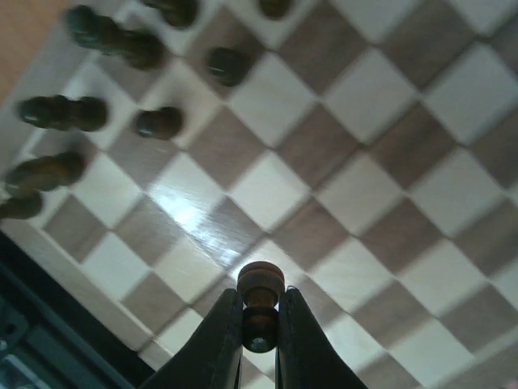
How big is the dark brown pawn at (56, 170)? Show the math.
Physical size ≈ 3.8 cm
Opposite edges: (5, 184), (85, 163)
Size in pixels = √((85 − 5)² + (184 − 163)²) = 83 px
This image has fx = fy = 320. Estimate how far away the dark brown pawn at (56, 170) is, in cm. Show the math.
Distance = focal length × physical size ÷ size in pixels = 320 × 3.8 ÷ 83 = 14.7 cm
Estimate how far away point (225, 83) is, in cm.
13.8
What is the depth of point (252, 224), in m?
0.157
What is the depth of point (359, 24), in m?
0.130
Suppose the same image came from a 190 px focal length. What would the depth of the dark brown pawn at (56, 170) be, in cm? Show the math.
Distance = focal length × physical size ÷ size in pixels = 190 × 3.8 ÷ 83 = 8.7 cm
